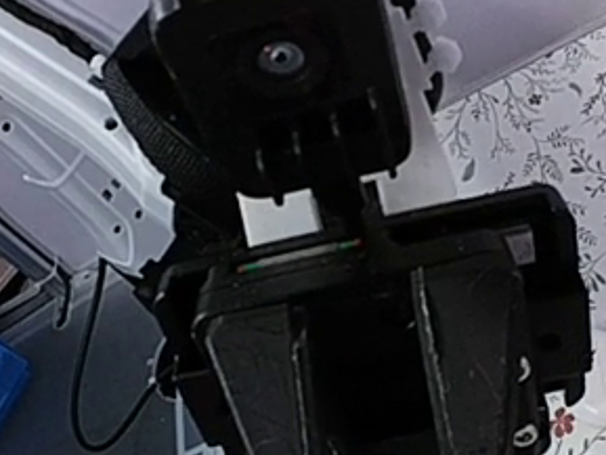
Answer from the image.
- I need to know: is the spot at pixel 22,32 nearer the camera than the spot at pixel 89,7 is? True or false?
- true
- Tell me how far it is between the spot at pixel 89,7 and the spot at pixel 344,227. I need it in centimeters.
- roughly 55.7 centimetres
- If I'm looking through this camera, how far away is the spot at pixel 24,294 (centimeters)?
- roughly 88.0 centimetres
